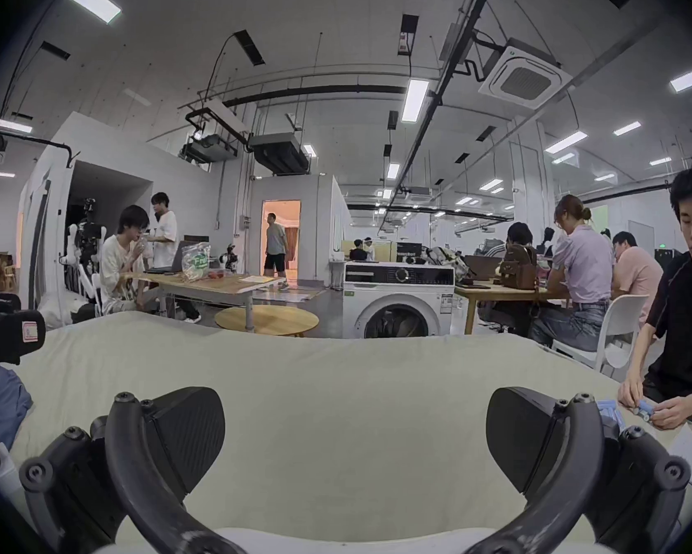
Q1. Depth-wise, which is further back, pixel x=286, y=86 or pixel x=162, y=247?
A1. pixel x=286, y=86

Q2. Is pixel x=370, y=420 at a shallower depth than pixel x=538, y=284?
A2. Yes

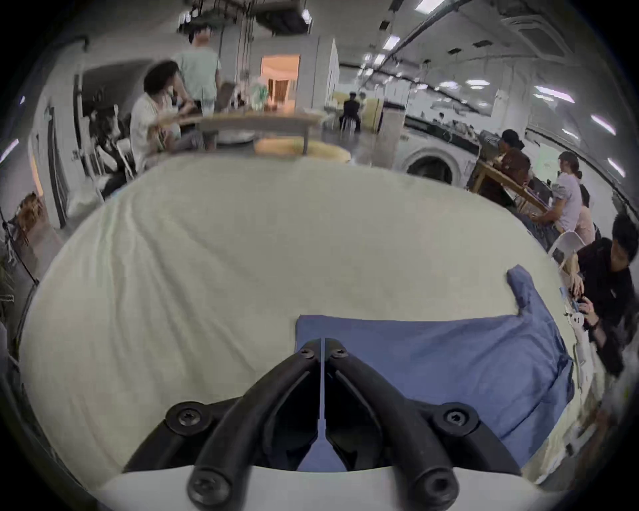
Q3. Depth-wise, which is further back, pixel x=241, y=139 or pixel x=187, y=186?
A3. pixel x=241, y=139

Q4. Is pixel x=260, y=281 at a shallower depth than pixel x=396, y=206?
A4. Yes

